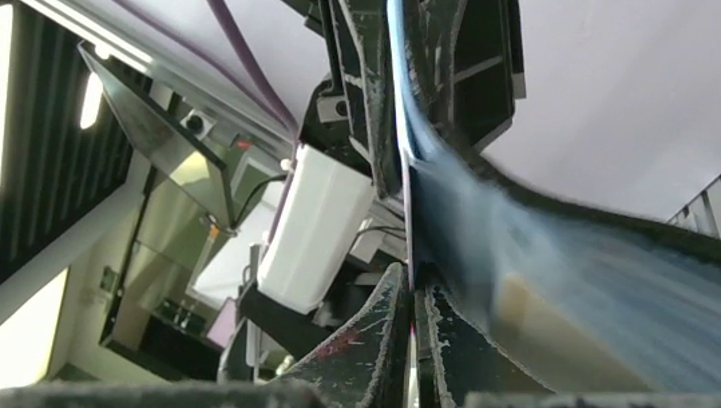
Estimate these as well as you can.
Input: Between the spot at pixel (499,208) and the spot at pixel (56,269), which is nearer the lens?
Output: the spot at pixel (499,208)
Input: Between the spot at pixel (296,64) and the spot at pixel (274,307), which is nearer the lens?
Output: the spot at pixel (274,307)
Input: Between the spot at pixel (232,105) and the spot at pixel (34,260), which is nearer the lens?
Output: the spot at pixel (232,105)
